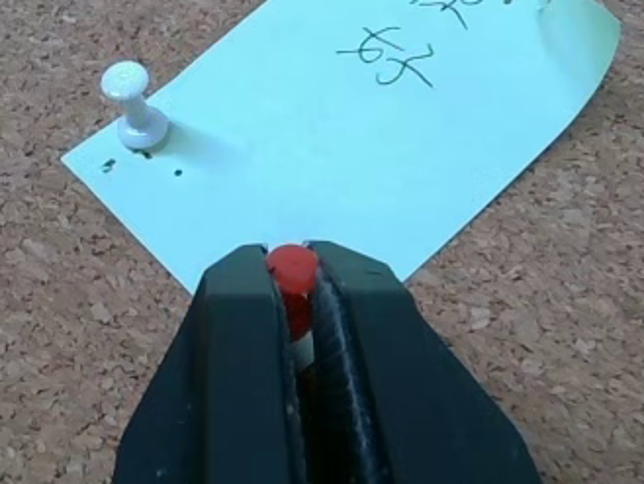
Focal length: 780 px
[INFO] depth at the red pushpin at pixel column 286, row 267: 93 mm
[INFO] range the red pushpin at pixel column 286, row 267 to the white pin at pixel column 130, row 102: 34 mm
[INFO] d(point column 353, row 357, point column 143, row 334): 37 mm
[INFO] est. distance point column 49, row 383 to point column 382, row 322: 46 mm
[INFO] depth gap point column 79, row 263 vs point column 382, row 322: 27 mm
